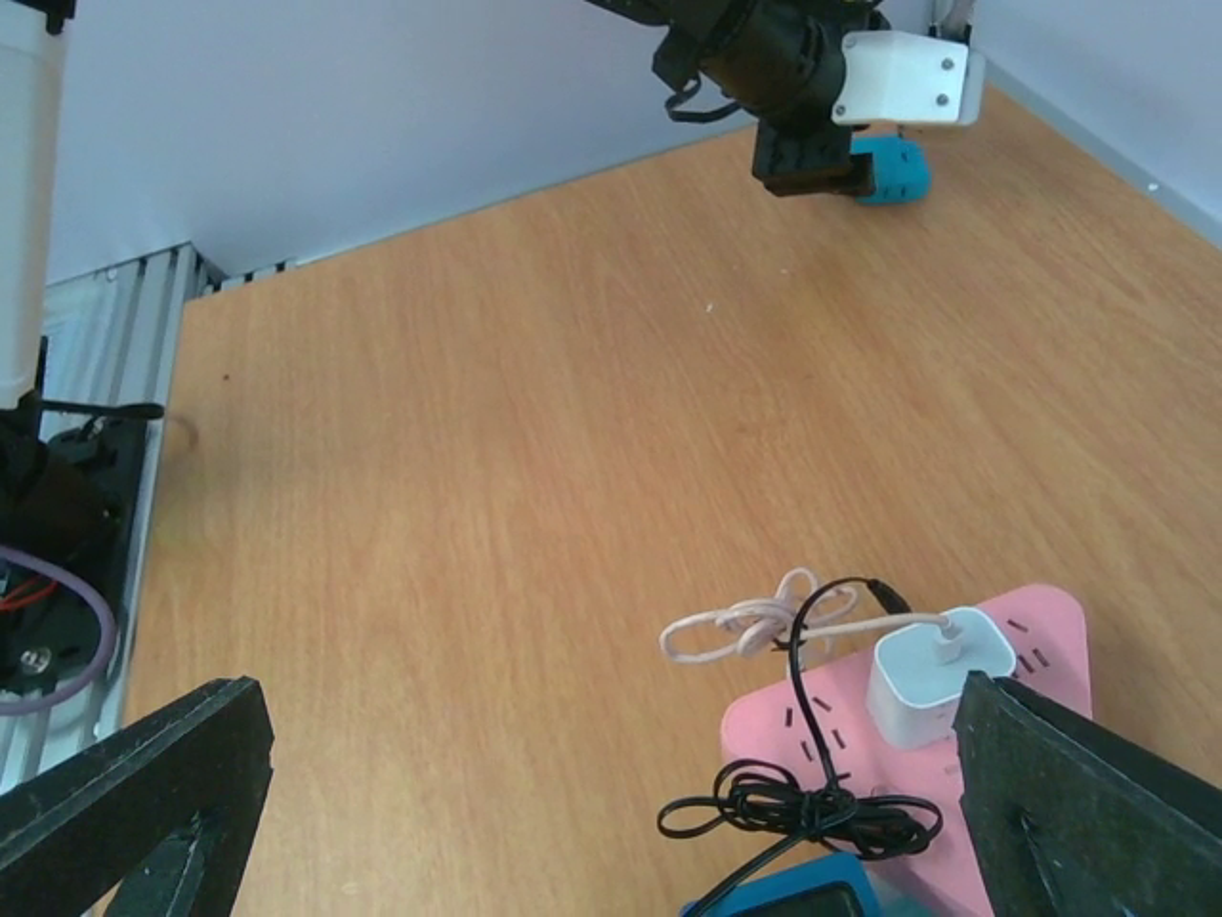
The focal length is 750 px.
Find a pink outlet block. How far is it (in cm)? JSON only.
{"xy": [1041, 619], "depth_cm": 29.1}
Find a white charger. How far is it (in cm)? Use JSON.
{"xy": [923, 660], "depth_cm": 24.7}
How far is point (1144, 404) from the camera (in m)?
0.408
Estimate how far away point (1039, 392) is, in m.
0.424
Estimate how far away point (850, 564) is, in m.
0.381
